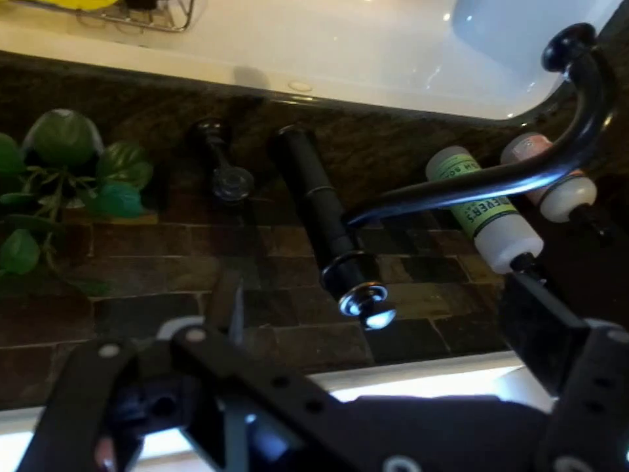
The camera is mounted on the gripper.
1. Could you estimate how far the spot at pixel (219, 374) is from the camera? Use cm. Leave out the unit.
9.5
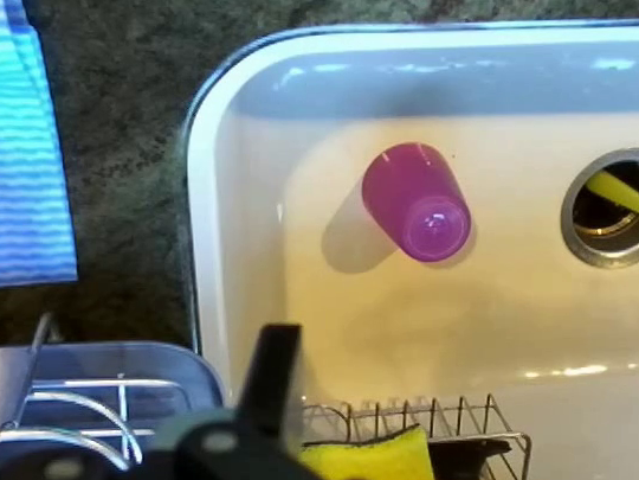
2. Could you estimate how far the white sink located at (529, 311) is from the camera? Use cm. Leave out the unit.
77.5
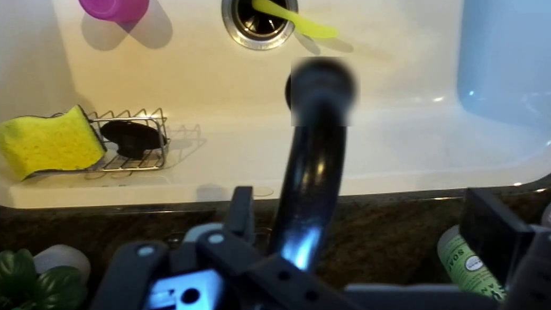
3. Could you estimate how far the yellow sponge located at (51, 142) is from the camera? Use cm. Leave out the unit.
48.4
